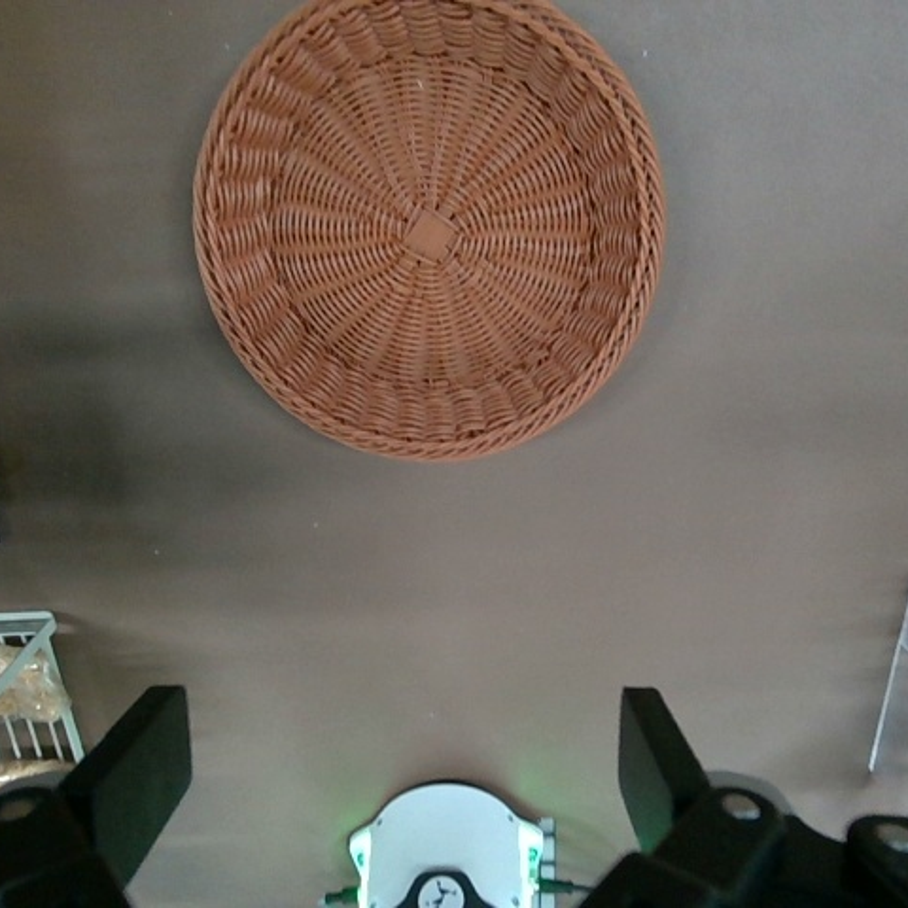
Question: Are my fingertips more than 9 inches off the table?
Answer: Yes

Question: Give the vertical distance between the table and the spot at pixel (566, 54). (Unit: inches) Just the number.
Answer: 2.1

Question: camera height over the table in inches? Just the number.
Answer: 20.9

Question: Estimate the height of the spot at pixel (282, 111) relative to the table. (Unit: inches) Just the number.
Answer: 0.9

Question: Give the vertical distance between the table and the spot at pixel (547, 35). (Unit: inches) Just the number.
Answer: 2.1

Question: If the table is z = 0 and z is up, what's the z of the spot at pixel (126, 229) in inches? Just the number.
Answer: 0.0

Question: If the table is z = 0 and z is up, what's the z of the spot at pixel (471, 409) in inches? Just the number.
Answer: 1.3

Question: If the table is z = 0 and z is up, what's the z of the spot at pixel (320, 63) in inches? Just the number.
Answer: 1.1

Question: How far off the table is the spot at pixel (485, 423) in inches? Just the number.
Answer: 1.8

